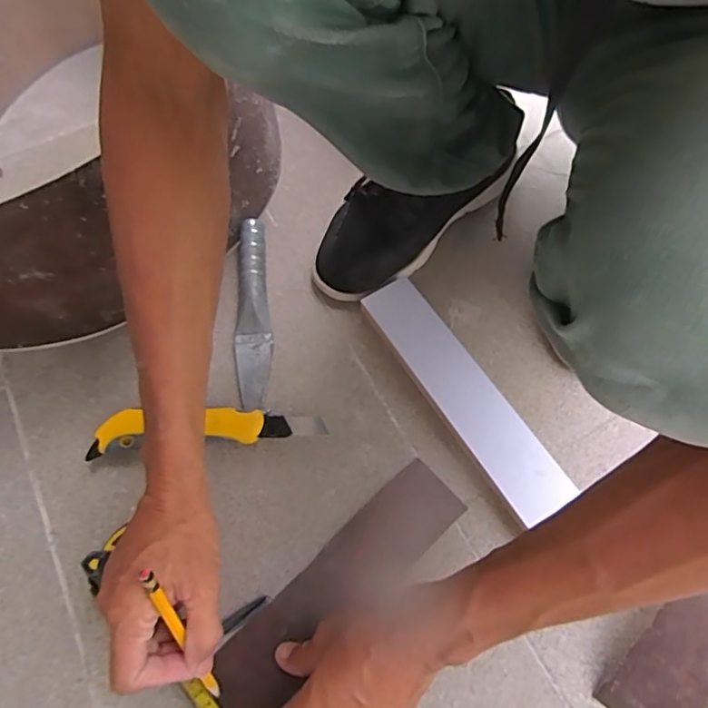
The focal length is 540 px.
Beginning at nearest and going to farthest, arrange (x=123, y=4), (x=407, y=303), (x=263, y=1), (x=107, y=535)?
(x=263, y=1)
(x=123, y=4)
(x=107, y=535)
(x=407, y=303)

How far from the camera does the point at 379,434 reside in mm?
478

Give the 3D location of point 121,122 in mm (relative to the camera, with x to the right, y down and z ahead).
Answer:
(-131, -130, 304)

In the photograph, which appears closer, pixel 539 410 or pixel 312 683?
pixel 312 683

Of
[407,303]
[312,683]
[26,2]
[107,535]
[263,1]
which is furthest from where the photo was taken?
[26,2]

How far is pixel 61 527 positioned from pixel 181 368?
0.730ft

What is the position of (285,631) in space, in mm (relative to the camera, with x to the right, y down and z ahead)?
(-53, 213, 415)

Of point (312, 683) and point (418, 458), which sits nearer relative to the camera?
point (312, 683)

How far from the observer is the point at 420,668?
0.329m

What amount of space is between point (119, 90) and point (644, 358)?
0.297m

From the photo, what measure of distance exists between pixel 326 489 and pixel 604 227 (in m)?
0.340

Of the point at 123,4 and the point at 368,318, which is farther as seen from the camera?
the point at 368,318

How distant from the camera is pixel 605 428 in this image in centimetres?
47.2

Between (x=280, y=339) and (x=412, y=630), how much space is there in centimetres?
28.7

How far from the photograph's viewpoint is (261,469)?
469mm

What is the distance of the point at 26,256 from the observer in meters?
0.413

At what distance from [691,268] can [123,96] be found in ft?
0.955

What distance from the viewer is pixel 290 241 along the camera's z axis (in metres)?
0.572

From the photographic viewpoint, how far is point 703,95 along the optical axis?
18.2cm

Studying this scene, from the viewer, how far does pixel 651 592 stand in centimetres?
24.9

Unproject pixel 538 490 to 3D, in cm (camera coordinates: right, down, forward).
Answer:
(14.7, 10.9, 43.1)

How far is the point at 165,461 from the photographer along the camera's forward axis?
1.142 feet

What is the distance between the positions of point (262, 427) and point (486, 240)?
295 mm
